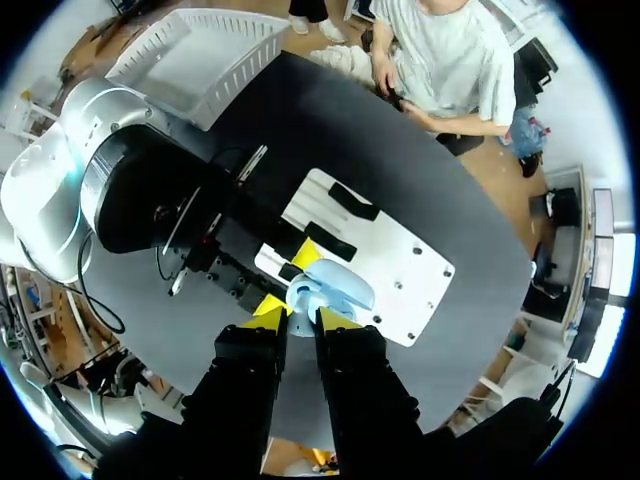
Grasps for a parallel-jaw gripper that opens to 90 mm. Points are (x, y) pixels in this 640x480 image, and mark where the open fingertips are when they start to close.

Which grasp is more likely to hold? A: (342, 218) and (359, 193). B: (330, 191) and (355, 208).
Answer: A

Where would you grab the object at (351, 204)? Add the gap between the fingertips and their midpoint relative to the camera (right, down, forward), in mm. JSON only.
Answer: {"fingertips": [[341, 217], [357, 191]], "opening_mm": 43, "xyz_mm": [55, -39, 282]}

